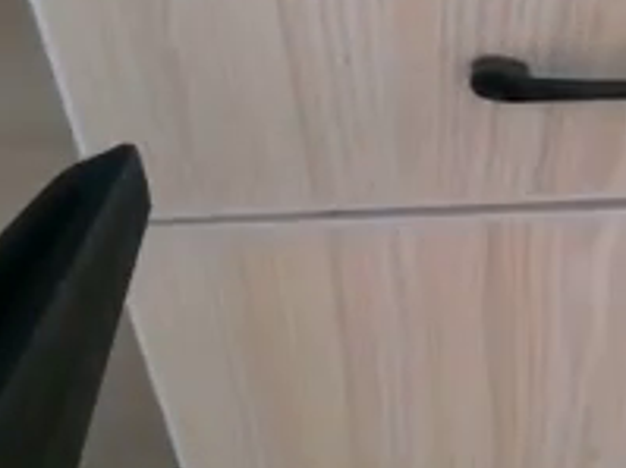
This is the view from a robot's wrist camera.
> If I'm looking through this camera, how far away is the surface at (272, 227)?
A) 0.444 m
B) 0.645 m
A)
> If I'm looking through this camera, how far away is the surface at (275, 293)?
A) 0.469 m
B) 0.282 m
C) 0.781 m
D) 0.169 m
A)
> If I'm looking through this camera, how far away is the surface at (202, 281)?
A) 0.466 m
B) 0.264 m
A)
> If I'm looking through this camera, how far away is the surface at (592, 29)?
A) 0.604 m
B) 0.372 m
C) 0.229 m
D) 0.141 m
B)
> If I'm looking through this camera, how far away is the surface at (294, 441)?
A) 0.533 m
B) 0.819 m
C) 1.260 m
A)
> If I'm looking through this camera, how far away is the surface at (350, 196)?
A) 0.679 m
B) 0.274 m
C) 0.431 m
C)
